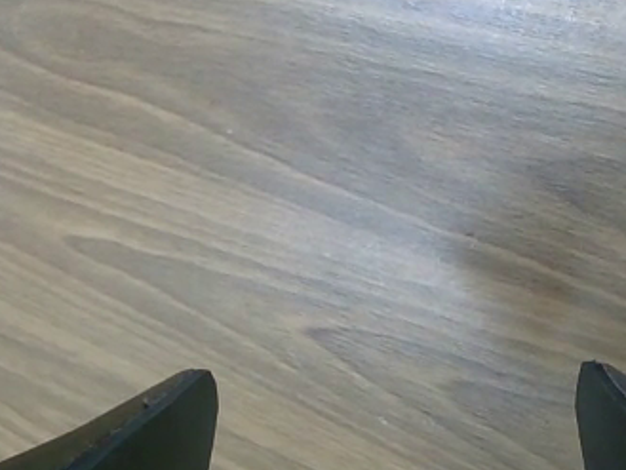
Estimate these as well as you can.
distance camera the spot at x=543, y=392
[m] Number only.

0.192

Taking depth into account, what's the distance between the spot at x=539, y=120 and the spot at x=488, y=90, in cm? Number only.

1.5

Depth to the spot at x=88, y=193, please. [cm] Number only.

26.6

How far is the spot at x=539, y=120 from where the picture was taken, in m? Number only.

0.182

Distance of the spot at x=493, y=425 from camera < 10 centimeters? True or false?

False

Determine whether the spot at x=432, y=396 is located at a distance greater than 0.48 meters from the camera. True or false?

False

